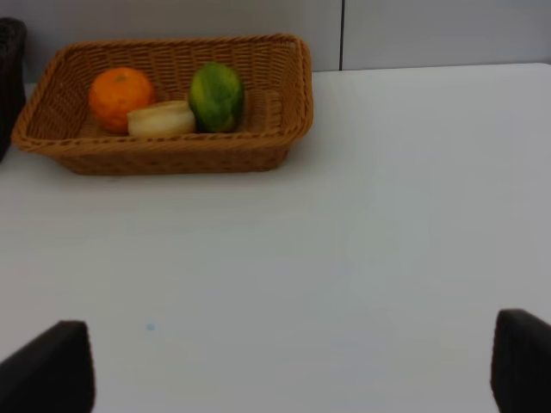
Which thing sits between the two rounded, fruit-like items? A pale yellowish item sits between them.
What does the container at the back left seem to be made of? Woven wicker or a similar material
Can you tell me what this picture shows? A brown woven basket holding an orange round item, a pale yellowish item and a green rounded item sits toward the back left of a mostly empty white surface, with dark gripper tips at the lower corners.
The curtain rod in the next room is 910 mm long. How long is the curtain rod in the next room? The curtain rod is 910 mm long.
Can you estimate how long the light basket at (164, 155) is? Tell me briefly. Around 30.1 centimetres, longest side.
